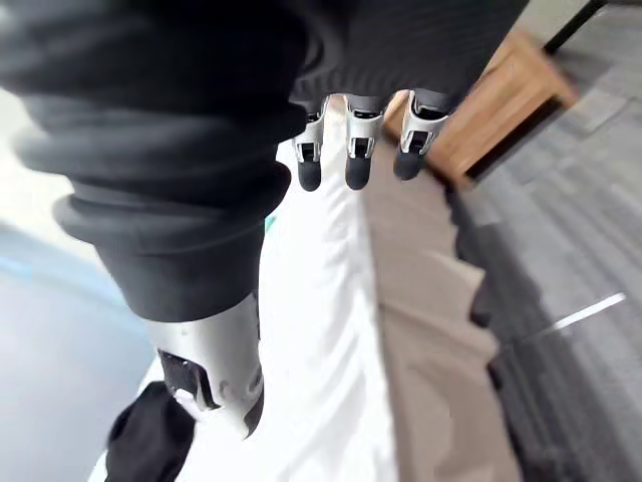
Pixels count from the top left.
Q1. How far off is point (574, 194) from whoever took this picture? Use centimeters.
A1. 77.5

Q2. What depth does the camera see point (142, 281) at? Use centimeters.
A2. 6.1

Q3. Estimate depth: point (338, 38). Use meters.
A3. 0.063

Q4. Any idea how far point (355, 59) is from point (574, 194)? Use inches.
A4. 38.3

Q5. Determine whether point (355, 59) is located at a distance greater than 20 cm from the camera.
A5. No.

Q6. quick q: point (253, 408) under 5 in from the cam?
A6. Yes.

